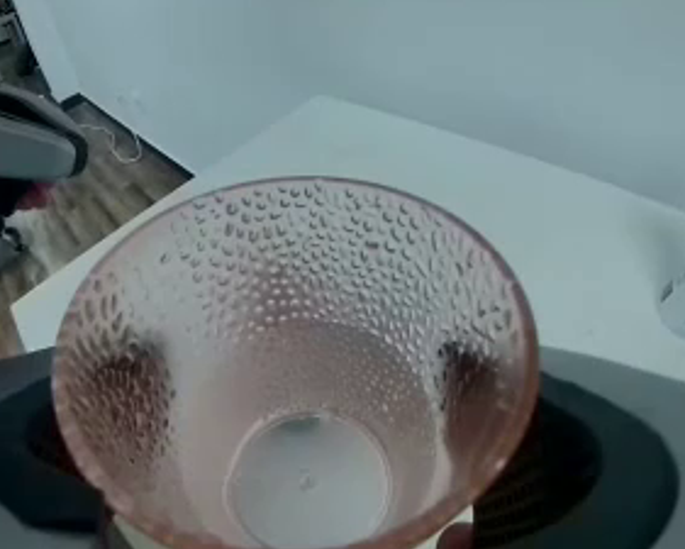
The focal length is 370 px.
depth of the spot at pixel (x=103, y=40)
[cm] 131.8
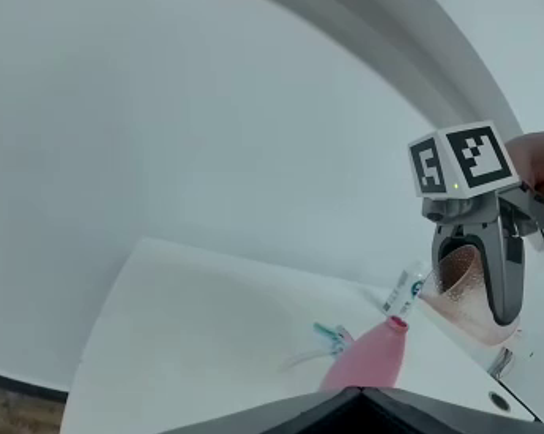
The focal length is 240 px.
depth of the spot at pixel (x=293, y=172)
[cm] 60.2
